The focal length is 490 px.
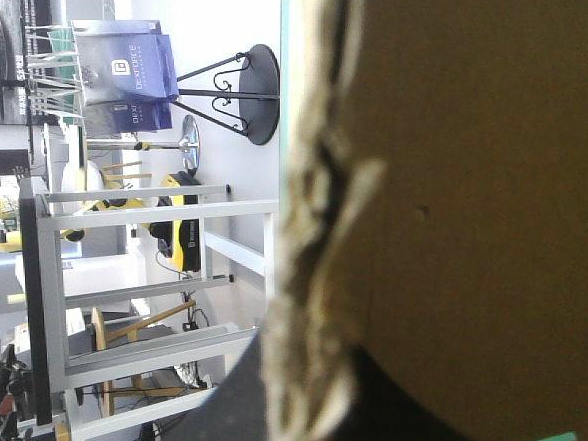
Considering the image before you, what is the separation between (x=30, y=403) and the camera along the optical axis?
250.2cm

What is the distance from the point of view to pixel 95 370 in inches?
98.89

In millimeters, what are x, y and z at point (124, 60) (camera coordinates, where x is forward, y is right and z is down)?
(2907, -997, -945)

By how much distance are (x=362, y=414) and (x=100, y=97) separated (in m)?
3.228

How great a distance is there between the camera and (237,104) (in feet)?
12.003

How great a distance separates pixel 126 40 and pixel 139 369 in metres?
1.842

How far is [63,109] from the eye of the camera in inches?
124.15

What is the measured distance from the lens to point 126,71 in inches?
115.66

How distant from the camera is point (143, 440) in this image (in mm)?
3141

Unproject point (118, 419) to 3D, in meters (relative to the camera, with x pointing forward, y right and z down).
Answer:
(2.422, -0.835, 0.947)

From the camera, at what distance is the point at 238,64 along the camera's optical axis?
3.456 meters

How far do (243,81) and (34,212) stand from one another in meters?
1.745

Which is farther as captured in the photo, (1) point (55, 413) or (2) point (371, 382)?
(1) point (55, 413)

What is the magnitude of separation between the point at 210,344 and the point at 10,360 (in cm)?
142.1

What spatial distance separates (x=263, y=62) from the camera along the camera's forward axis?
125.01 inches

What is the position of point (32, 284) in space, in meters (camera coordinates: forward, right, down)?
(2.219, -1.149, 0.280)

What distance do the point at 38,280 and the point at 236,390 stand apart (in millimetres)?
2431

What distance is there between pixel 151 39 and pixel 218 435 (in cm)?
314.3

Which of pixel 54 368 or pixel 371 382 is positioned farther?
pixel 54 368

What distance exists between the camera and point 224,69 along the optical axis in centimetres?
357.3
